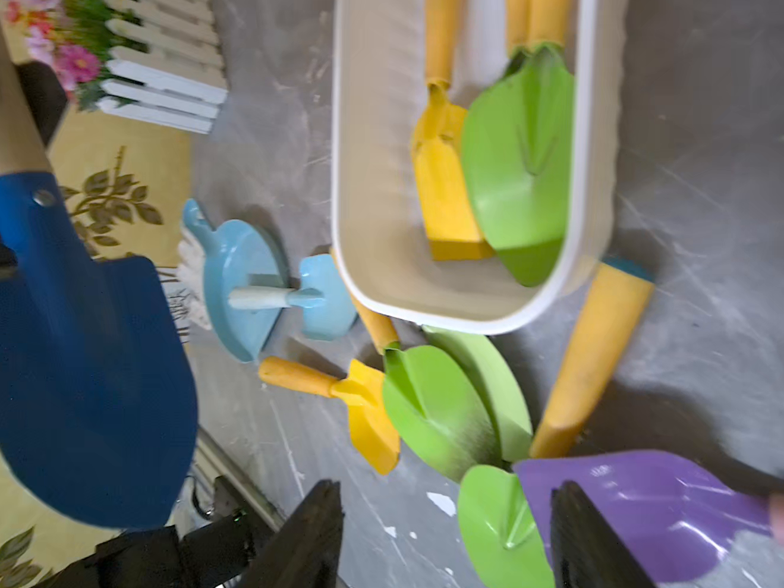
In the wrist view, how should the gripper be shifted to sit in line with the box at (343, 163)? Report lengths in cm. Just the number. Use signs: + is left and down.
[+6.2, -3.3]
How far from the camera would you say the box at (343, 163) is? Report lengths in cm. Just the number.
25.2
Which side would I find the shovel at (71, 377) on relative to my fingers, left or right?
left
